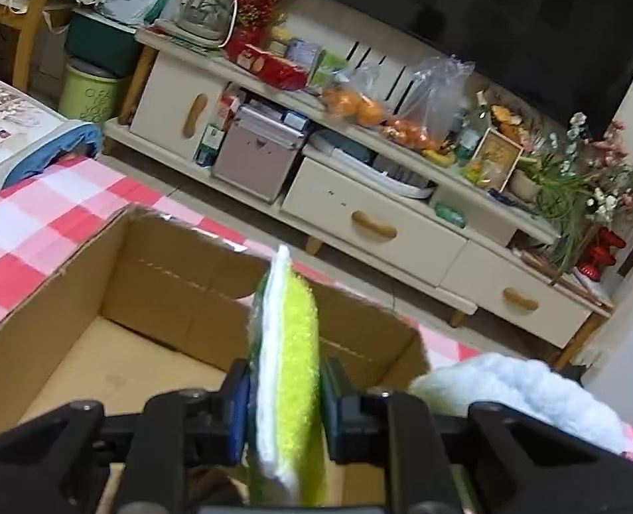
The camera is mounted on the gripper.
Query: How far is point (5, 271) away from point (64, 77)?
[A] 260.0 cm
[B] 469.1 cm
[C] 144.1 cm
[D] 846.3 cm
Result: C
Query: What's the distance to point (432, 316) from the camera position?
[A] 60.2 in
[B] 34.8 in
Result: A
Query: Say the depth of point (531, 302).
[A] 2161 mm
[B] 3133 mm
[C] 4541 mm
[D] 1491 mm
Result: D
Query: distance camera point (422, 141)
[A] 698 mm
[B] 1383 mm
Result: B
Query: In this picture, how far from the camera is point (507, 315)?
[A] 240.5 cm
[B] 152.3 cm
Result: B
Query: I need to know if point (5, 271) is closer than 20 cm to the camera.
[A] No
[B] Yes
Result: A
